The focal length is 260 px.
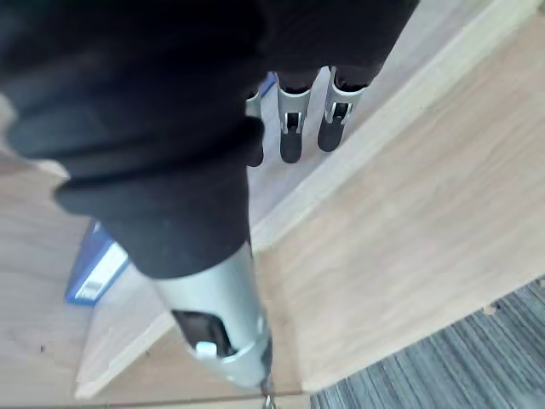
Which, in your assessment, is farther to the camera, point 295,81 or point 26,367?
point 26,367

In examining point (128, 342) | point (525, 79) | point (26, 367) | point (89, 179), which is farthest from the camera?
point (525, 79)

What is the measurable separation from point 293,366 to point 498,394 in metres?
0.328

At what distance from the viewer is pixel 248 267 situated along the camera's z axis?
0.236 ft

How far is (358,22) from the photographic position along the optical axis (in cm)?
6.1

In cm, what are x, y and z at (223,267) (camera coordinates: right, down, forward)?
(-1.0, 1.3, 6.4)

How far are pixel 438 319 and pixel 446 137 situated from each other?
1.058 feet

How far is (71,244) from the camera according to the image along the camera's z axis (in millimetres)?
416

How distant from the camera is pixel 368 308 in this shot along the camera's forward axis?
46.3 centimetres

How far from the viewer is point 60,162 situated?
0.147 ft

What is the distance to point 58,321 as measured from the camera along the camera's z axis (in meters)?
0.333

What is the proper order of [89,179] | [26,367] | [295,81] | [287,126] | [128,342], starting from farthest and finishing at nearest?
1. [26,367]
2. [128,342]
3. [287,126]
4. [295,81]
5. [89,179]

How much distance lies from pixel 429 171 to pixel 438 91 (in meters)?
0.398

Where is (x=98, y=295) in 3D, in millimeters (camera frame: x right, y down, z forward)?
(-226, 110, 352)

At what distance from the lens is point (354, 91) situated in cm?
12.2

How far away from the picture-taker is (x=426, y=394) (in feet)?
1.363

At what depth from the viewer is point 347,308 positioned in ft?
1.610

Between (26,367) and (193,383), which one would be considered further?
(193,383)

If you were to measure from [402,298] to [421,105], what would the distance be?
1.253ft

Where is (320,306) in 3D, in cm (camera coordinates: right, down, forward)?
(11.6, 18.9, 53.0)

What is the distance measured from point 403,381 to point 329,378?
126 millimetres

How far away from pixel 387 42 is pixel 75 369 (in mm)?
429
